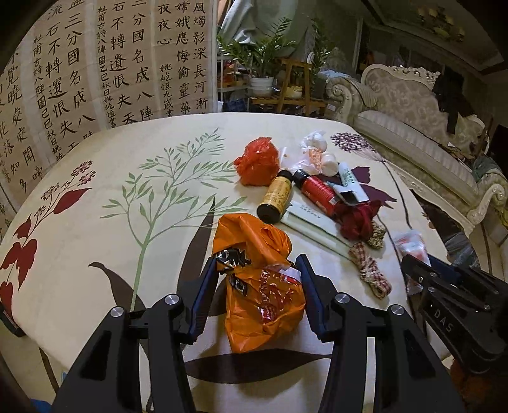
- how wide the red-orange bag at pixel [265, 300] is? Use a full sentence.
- The red-orange bag at pixel [265, 300] has a width of 4.1 cm.
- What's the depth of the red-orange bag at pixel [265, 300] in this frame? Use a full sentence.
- Relative to the camera, the red-orange bag at pixel [265, 300] sits at a depth of 9.5 cm.
